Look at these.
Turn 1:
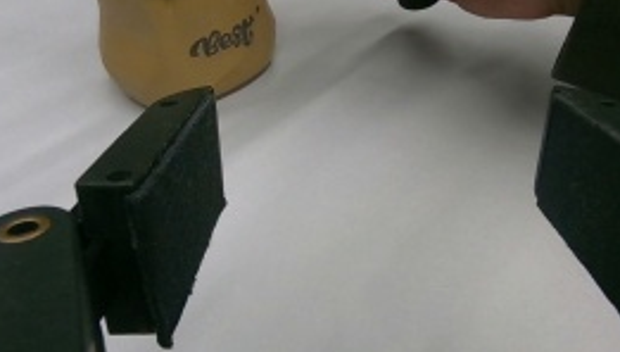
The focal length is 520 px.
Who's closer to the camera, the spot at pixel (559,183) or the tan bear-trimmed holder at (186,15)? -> spot at pixel (559,183)
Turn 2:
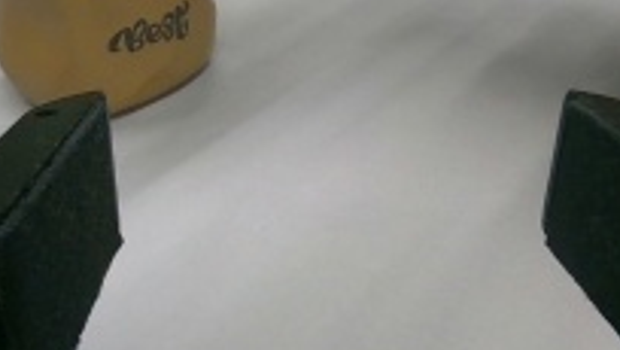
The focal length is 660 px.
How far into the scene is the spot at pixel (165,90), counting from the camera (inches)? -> 10.0
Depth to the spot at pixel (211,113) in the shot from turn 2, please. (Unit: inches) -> 10.0
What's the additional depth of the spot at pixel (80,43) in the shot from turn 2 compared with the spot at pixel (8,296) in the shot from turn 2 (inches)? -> 5.8
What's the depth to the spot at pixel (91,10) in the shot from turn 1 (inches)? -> 12.6
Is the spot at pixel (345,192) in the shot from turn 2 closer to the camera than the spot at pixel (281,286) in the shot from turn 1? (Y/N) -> N
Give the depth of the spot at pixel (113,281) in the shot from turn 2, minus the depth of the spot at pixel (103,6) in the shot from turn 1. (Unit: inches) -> -1.4
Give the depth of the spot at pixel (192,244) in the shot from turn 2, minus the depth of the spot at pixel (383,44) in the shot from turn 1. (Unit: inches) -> -3.4
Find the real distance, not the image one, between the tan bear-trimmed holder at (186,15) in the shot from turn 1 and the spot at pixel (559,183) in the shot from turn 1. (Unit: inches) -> 6.7
